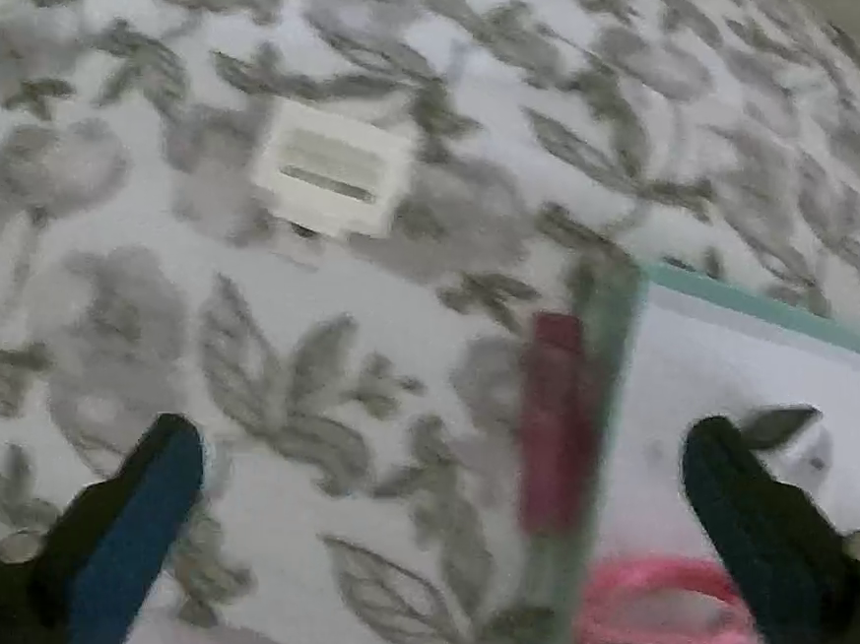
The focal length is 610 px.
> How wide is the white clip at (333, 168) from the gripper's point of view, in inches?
approximately 2.2 in
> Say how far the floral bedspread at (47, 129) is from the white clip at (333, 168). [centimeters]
approximately 13.1 cm
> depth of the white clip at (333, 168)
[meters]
approximately 0.206 m
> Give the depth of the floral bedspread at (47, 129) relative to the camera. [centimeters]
approximately 21.4 cm
